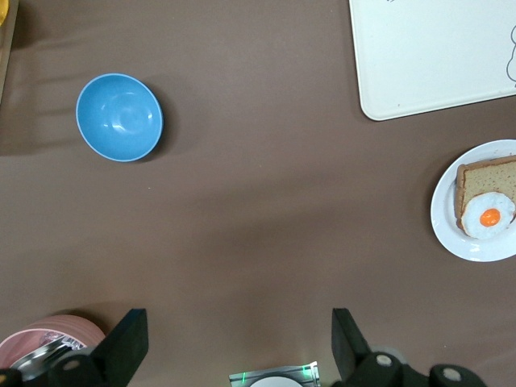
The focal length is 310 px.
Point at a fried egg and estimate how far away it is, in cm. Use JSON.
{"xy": [488, 214], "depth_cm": 54.2}
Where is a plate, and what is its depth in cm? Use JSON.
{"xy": [498, 247], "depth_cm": 57.8}
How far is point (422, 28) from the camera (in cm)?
49.6
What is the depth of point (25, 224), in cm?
58.4
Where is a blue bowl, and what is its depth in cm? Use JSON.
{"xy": [118, 114], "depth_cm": 52.1}
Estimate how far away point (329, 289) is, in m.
0.62
